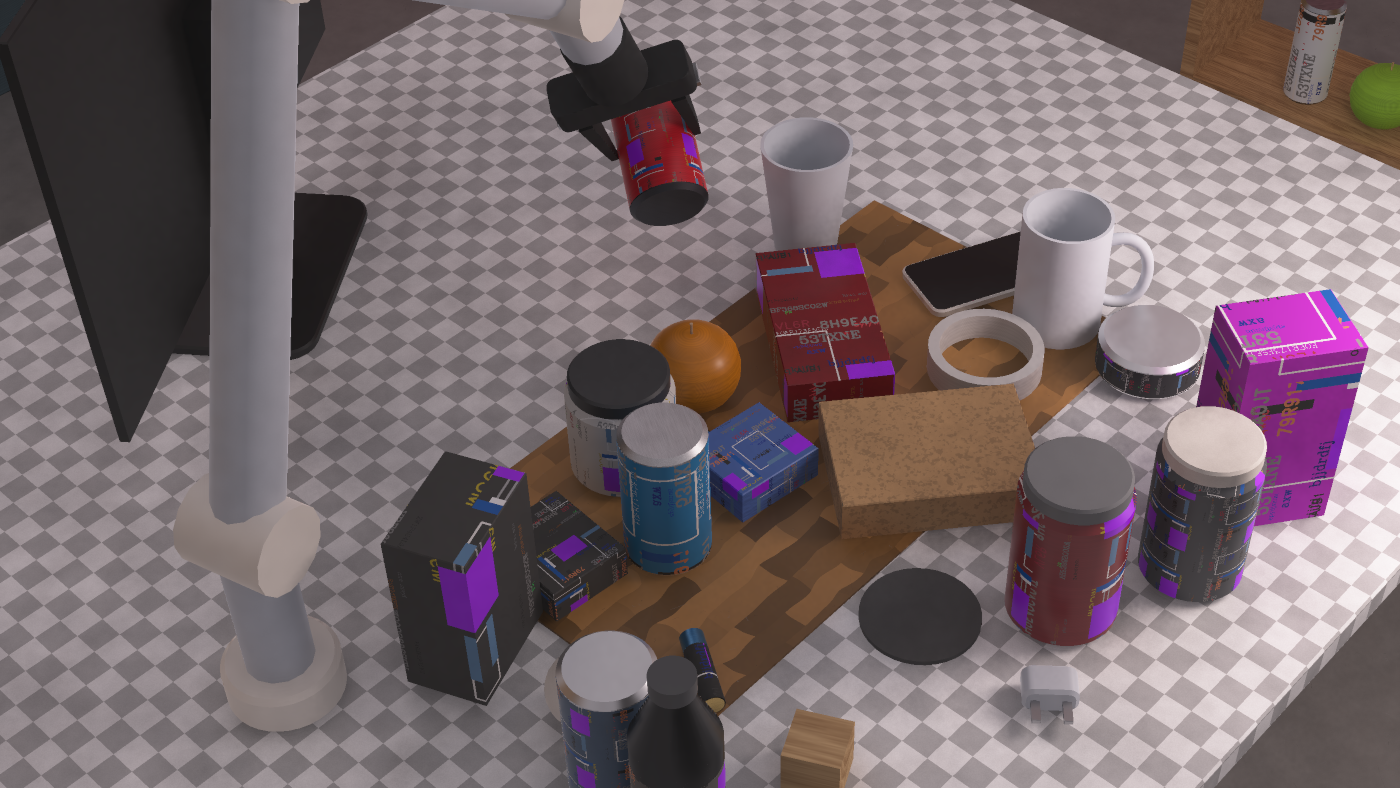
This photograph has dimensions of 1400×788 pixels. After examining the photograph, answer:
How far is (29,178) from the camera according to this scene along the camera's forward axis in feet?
9.519

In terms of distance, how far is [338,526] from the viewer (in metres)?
1.545

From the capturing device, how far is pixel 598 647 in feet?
4.236

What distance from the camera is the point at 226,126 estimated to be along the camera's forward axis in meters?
1.166

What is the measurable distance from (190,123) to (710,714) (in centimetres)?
69.5

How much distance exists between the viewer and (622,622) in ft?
4.801

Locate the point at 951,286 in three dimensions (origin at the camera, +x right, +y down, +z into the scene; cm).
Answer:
(21.5, -9.2, 171.9)

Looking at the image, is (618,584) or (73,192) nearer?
(73,192)

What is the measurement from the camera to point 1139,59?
78.05 inches

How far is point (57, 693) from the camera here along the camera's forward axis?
4.698 feet

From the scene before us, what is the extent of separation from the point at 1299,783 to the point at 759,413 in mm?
847

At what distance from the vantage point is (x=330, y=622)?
1474 millimetres

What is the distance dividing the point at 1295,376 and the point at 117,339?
852mm

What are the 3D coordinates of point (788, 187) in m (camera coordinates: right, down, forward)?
(0.075, -0.174, 1.696)

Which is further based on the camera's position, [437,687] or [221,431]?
[437,687]

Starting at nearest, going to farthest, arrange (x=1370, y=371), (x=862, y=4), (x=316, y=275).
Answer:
1. (x=1370, y=371)
2. (x=316, y=275)
3. (x=862, y=4)

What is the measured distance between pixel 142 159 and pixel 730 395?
48.7 cm

